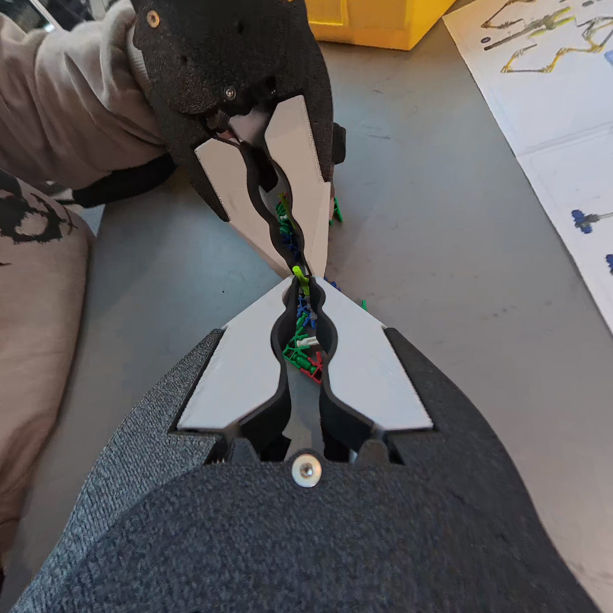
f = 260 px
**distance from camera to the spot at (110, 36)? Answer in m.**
0.184

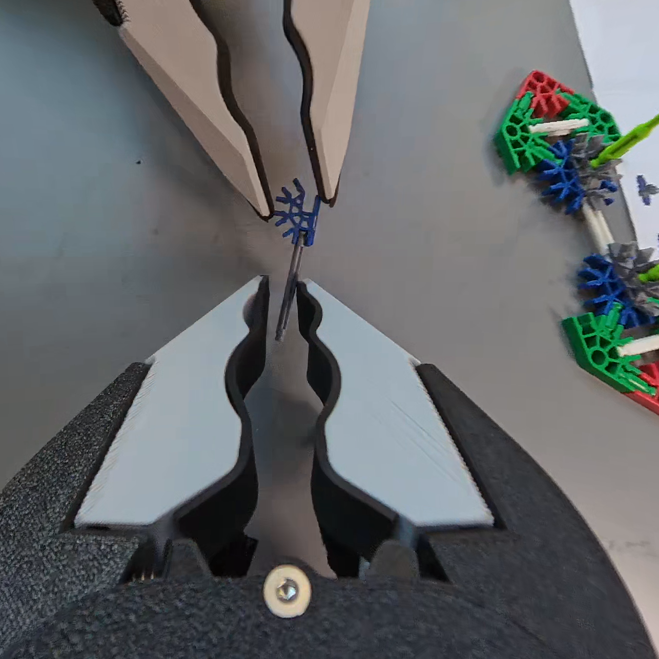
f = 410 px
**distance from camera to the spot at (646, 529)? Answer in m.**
0.178

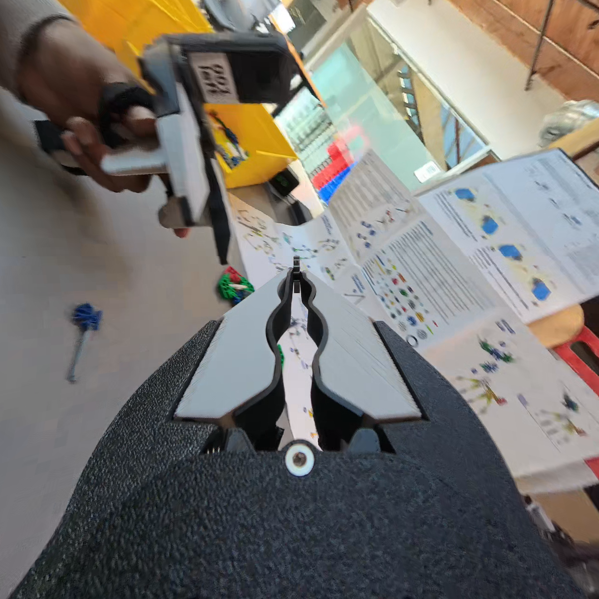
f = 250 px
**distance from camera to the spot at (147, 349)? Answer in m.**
0.204

